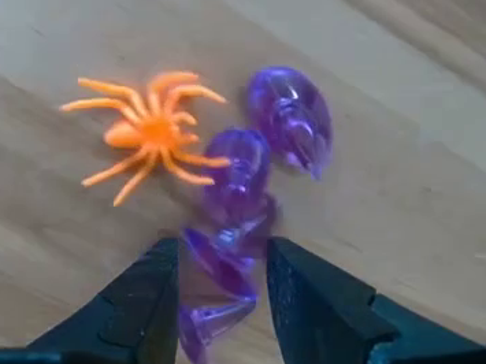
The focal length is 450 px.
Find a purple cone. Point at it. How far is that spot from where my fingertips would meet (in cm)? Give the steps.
Where the fingertips would meet: pixel (231, 255), depth ≈ 10.9 cm
Purple cone: pixel (286, 108), depth ≈ 9.1 cm
Ahead = object depth - fingertip depth = 9.1 - 10.9 = -1.8 cm
Right of the fingertips ≈ 1.0 cm
Down from the fingertips ≈ -3.3 cm
Straight-line distance = √(ahead² + right² + down²) = √((-1.8)² + 1.0² + (-3.3)²) = 3.9 cm
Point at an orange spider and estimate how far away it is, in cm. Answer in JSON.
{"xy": [147, 132], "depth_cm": 9.4}
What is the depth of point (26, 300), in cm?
12.4
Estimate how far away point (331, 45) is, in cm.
8.7
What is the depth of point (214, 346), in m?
0.127
